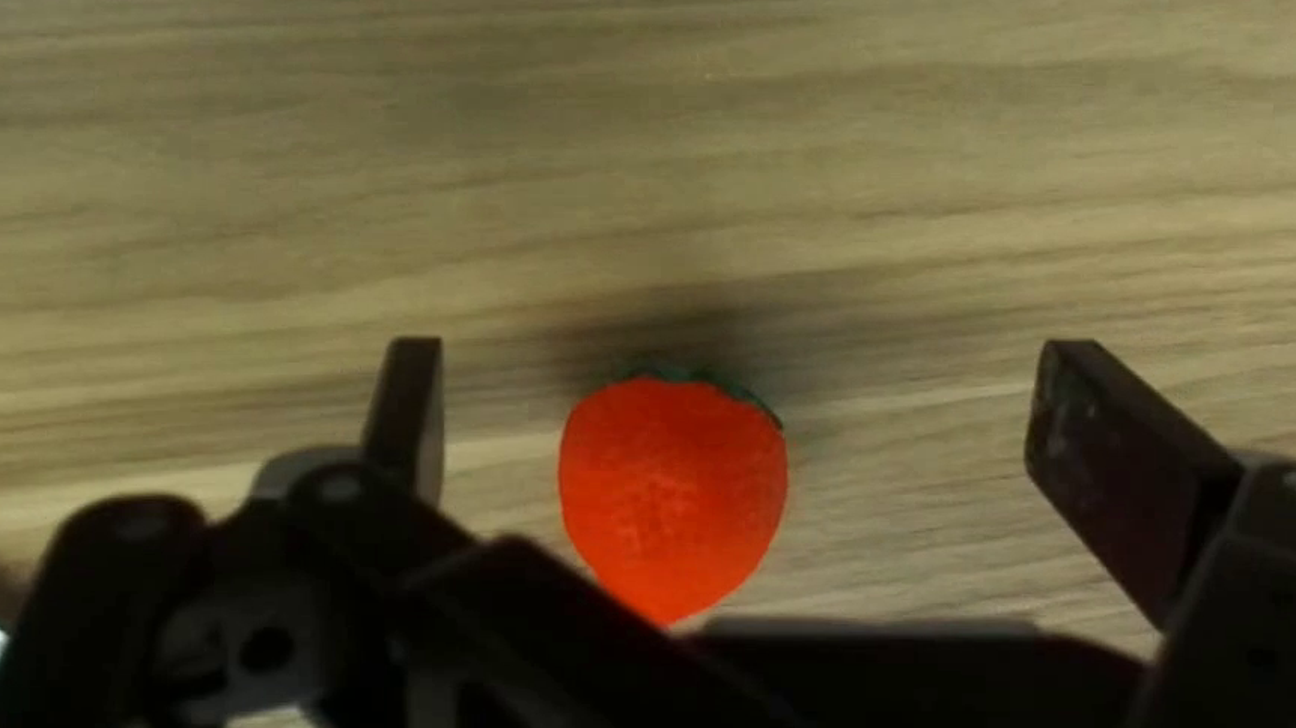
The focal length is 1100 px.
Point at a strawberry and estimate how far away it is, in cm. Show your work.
Pixel: (672, 498)
Endpoints: (558, 487), (784, 506)
Span in pixels = sqrt((784 - 558)^2 + (506 - 487)^2) = 227 px
Actual span ≈ 4.2 cm
Depth = focal length * actual span / span in pixels = 1100 * 4.2 / 227 = 20.4 cm
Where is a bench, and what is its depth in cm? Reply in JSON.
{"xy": [620, 83], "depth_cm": 21.0}
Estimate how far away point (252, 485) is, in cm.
24.4
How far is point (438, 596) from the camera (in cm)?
9.0
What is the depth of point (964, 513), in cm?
24.8
